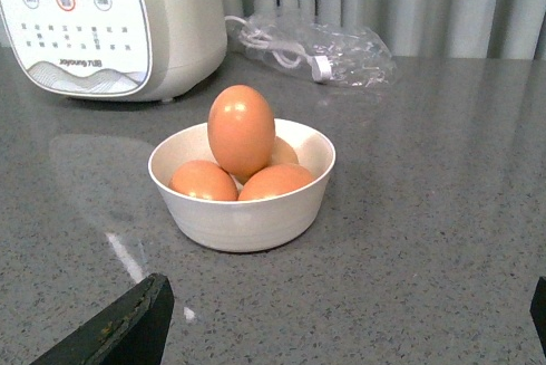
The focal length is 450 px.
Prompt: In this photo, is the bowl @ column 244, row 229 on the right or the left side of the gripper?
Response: Left.

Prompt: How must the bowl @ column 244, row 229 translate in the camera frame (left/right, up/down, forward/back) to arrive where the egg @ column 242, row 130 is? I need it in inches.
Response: Left by 0.1 inches, then up by 2.3 inches, then forward by 0.4 inches.

